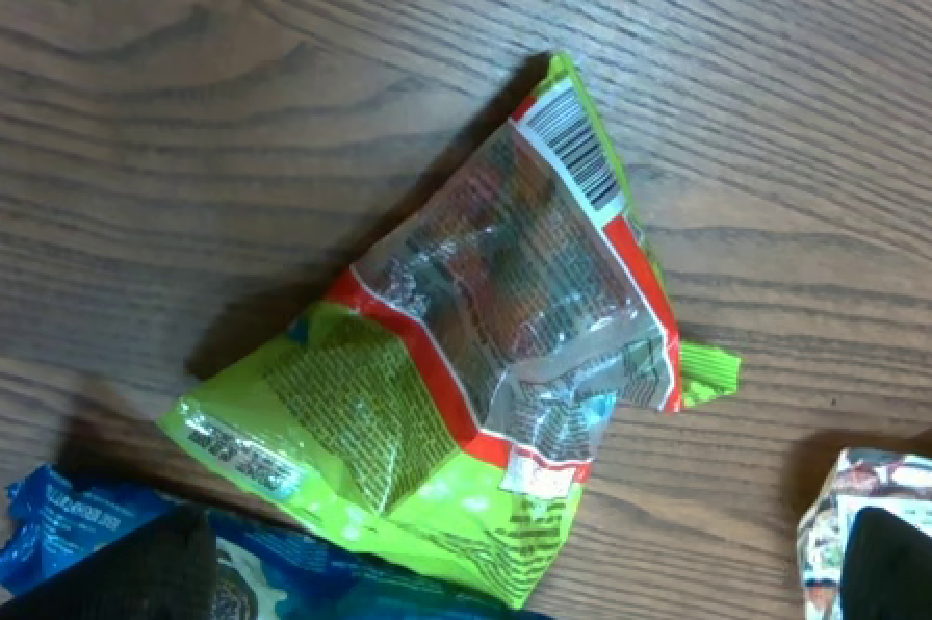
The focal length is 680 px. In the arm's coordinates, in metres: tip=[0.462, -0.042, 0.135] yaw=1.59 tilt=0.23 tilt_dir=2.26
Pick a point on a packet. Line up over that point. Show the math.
Packet: at (329, 612)
Where the gripper would land: (448, 306)
Offset right in the picture ≈ -0.042 m
Offset up in the picture ≈ -0.105 m
Picture right, in the arm's axes = (cos(yaw), sin(yaw)) = (cos(1.59), sin(1.59)) = (-0.019, 1.000)
Picture up, in the arm's axes = (-sin(yaw), cos(yaw)) = (-1.000, -0.019)
Move = offset right × picture right + offset up × picture up = -0.042 × (-0.019, 1.000) + (-0.105) × (-1.000, -0.019) = (0.106, -0.040) m
Goal = tip + move = (0.462, -0.042) + (0.106, -0.040) = (0.568, -0.082) m
Distance to move = √(0.106² + (-0.040)²) = 0.113 m
Lined up before moving (within 0.02 m)? 0.113 ≥ 0.02, so no
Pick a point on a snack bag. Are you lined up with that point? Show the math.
Snack bag: at (406, 421)
Where the gripper would land: (448, 306)
Offset right in the picture ≈ -0.014 m
Offset up in the picture ≈ -0.035 m
Picture right, in the arm's axes = (cos(yaw), sin(yaw)) = (cos(1.59), sin(1.59)) = (-0.019, 1.000)
Picture up, in the arm's axes = (-sin(yaw), cos(yaw)) = (-1.000, -0.019)
Move = offset right × picture right + offset up × picture up = -0.014 × (-0.019, 1.000) + (-0.035) × (-1.000, -0.019) = (0.035, -0.013) m
Goal = tip + move = (0.462, -0.042) + (0.035, -0.013) = (0.497, -0.055) m
Distance to move = √(0.035² + (-0.013)²) = 0.037 m
Lined up (within 0.02 m)? 0.037 ≥ 0.02, so no
